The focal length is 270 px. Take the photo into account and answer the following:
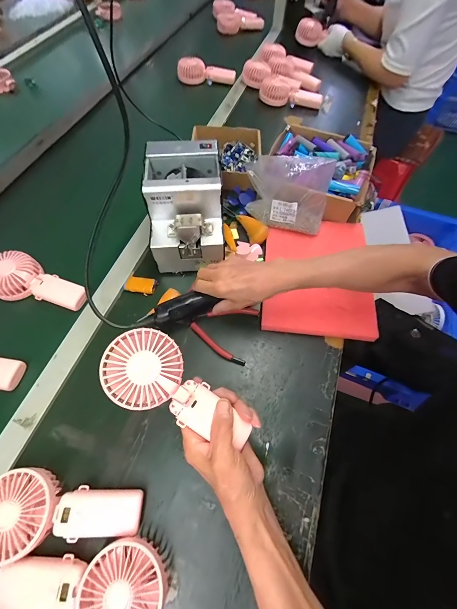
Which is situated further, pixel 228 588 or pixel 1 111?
pixel 1 111

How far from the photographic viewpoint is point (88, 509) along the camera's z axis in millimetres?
315

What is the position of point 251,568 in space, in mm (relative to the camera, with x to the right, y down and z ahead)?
(22, 261, 265)

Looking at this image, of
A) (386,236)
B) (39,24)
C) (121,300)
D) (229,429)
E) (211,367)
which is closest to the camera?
(229,429)

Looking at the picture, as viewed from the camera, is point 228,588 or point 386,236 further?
point 386,236

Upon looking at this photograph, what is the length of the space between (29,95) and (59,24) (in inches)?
18.51

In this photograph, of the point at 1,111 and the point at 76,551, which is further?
the point at 1,111

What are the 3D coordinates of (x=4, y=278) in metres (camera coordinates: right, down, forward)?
(-0.384, -0.045, 0.462)

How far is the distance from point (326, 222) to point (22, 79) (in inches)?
38.93

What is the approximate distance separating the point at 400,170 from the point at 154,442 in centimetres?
121.7

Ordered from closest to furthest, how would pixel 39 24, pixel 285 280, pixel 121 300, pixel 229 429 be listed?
pixel 229 429, pixel 285 280, pixel 121 300, pixel 39 24

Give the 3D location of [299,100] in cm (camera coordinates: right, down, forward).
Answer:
(20.3, -58.4, 76.9)

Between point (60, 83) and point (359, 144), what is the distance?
0.930 m

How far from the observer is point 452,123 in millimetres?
1537

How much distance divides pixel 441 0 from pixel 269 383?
36.51 inches

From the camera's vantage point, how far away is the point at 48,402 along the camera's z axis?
15.77 inches

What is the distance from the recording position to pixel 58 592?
0.928ft

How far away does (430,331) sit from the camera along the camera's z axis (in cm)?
58.9

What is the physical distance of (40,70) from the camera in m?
0.811

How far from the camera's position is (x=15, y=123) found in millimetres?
830

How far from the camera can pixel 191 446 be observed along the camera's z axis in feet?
0.977

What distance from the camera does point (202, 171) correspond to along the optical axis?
0.480 m

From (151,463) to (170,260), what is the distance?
1.031ft
